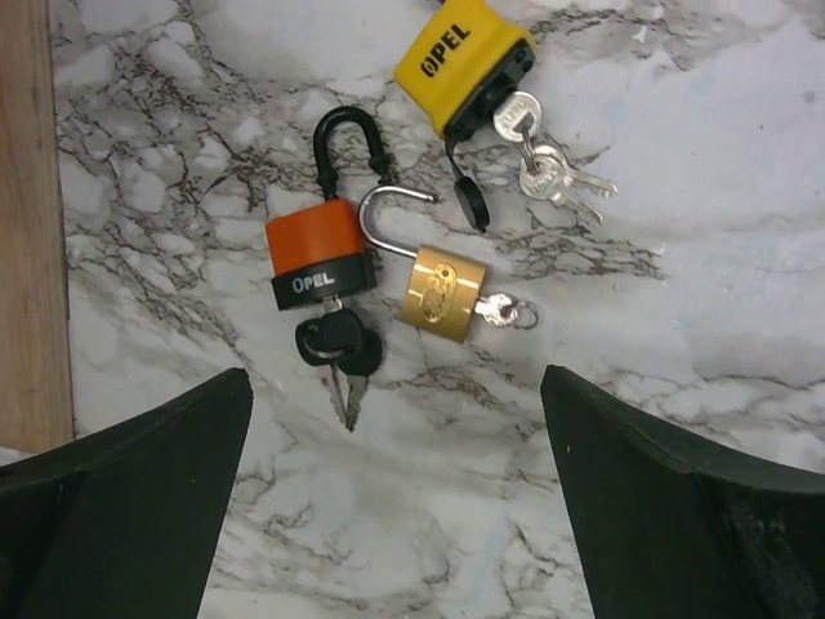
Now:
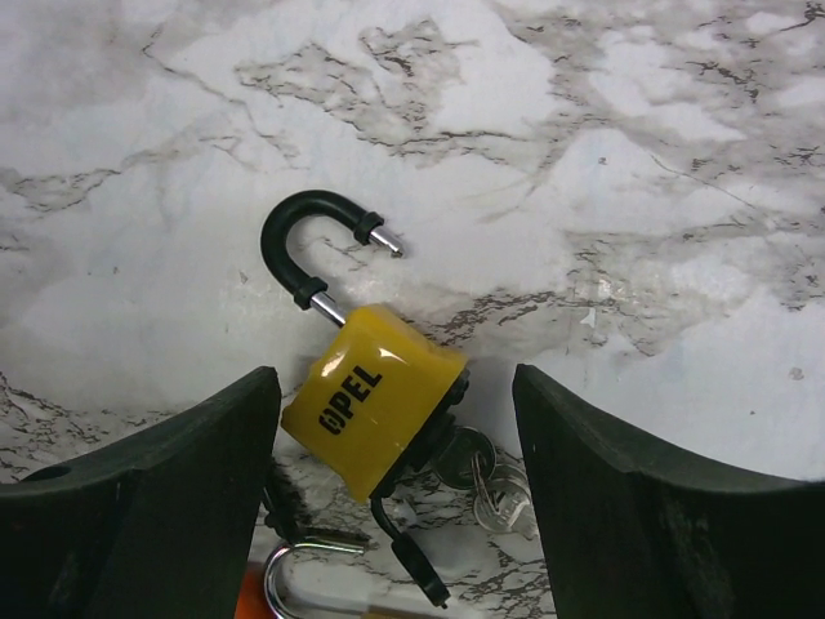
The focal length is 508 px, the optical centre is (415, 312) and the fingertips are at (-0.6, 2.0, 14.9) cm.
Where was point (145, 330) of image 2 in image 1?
[306, 20]
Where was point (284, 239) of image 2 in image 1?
out of view
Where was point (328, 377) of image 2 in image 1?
[432, 32]
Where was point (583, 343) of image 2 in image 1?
[631, 55]
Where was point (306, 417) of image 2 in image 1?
[411, 65]
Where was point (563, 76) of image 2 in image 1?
out of view
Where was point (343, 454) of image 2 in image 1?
[433, 92]
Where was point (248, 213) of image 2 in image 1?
out of view
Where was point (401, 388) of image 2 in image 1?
[482, 41]
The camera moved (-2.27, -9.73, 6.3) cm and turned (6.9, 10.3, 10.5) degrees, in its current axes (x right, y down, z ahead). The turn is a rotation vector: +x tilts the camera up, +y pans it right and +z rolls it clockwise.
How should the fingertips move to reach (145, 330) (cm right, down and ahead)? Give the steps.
Match in image 1: (306, 20)
Lens distortion: small
Without the rotation = (306, 20) rotated by (-6.9, -10.3, -10.5) degrees = (168, 113)
Parallax in y = 113 - 330 = -217 px
Pixels from centre = 113 - 312 = -199 px
Depth = (focal length * move down - pixels from centre * move ahead) / parallax = (508 * (-9.73) - (-199) * 6.3) / (-217) = (-4942.84 - (-1253.7)) / (-217) = -3689.14 / (-217) = 17.0 cm
Right of the camera: about -9.2 cm
Down from the camera: about 0.6 cm
From the fingertips = (right, down, depth) - fingertips = (-9.2, 0.6, 17.0) - (-0.6, 2.0, 14.9) = (-8.6, -1.4, 2.1) cm
Would the fingertips close on that exact spot? no
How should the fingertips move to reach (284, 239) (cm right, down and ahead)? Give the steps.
Match in image 1: out of view, so can't triangulate
Estimated depth: about 15.7 cm
Right of the camera = (x - centre x) * depth / focal length = (284 - 415) * 15.7 / 508 = -4.0 cm
Down from the camera = (y - centre y) * depth / focal length = (239 - 312) * 15.7 / 508 = -2.3 cm
From the fingertips = (right, down, depth) - fingertips = (-4.0, -2.3, 15.7) - (-0.6, 2.0, 14.9) = (-3.4, -4.3, 0.8) cm
Would the fingertips close on that exact spot? no
